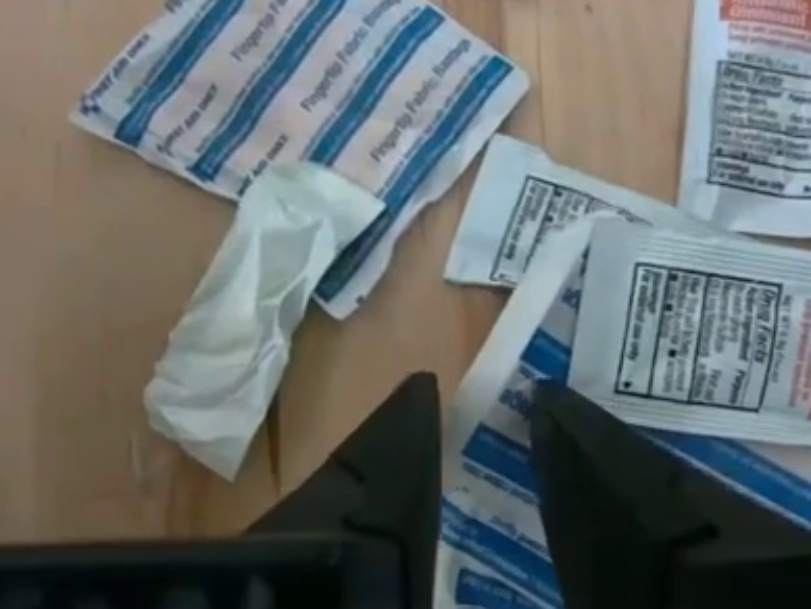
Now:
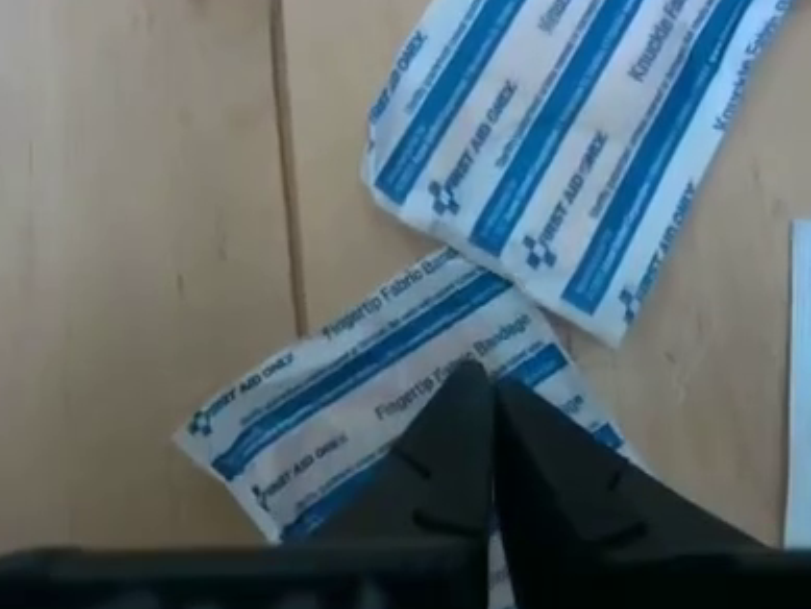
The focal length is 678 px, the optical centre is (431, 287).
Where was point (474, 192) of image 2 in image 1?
out of view
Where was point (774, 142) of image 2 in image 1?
out of view
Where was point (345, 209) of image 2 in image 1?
out of view
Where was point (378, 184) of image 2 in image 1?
out of view
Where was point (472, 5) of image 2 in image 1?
out of view
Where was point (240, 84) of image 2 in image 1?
out of view
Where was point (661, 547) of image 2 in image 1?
on the gripper
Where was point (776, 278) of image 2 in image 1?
out of view
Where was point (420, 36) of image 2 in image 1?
out of view
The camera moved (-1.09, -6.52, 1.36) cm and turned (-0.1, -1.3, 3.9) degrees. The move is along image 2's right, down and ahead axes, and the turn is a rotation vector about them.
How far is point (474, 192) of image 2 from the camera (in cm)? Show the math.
Match in image 1: out of view, so can't triangulate
Depth by eye ≈ 11.1 cm
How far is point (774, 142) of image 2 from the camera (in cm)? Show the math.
Match in image 1: out of view, so can't triangulate
Depth by eye ≈ 11.5 cm
